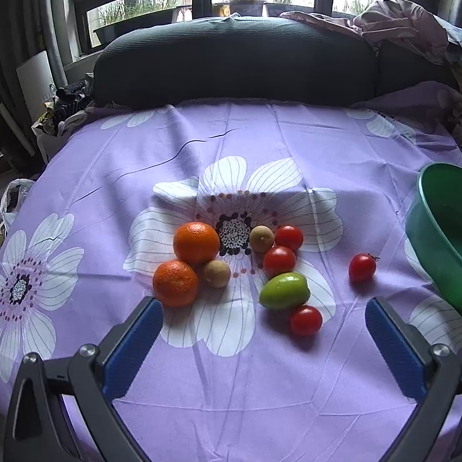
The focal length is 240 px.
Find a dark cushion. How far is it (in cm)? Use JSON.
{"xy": [214, 57], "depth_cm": 45.1}
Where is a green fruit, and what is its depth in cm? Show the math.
Pixel: (285, 291)
Edges: (259, 299), (307, 284)
Apparent size = sqrt((307 - 259)^2 + (299 - 284)^2) = 50 px
True size: about 4.3 cm
Distance = focal length * true size / apparent size = 240 * 4.3 / 50 = 20.6 cm
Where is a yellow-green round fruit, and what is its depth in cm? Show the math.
Pixel: (216, 273)
Edges: (203, 273), (230, 273)
Apparent size = 230 - 203 = 27 px
True size: about 2.5 cm
Distance = focal length * true size / apparent size = 240 * 2.5 / 27 = 22.2 cm
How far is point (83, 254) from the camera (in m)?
0.229
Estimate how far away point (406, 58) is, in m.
0.452
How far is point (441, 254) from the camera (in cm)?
17.7
